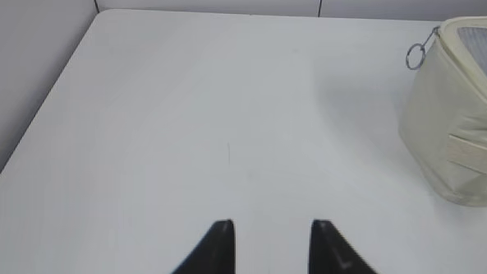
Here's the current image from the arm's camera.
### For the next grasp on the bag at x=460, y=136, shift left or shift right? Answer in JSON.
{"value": "right"}

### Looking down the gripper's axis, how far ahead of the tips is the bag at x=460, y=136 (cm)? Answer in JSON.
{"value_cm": 25.5}

